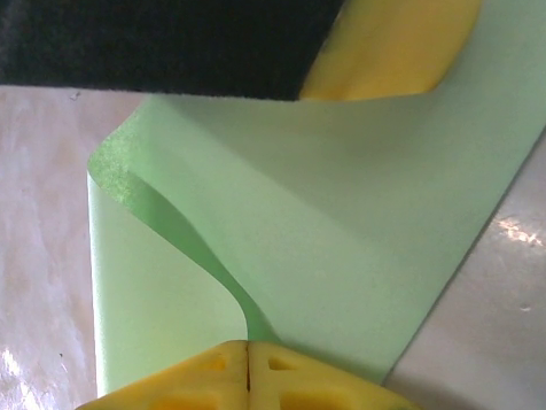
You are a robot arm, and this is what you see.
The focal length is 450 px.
Out of the surface at [106, 270] and the surface at [522, 373], which is closer in? surface at [522, 373]
I want to know how far the surface at [430, 163] is from the camera. Measure in cm. 8.4
If you measured straight from the surface at [313, 273] to the surface at [430, 163] with a ruler, what would you get? Measure in cm. 3.2
From the viewpoint of this shot, is the surface at [294, 273] under 20 cm away? (yes/no) yes
depth of the surface at [247, 320]
Measure in cm. 10.4
How far away from the viewer does the surface at [341, 365] sit? Measure in cm. 8.9
From where this photo was taken, how far away is the surface at [313, 273]? Measure in cm. 9.5
What's the distance between the surface at [341, 365] and the surface at [294, 273]? Measure in cm. 2.1
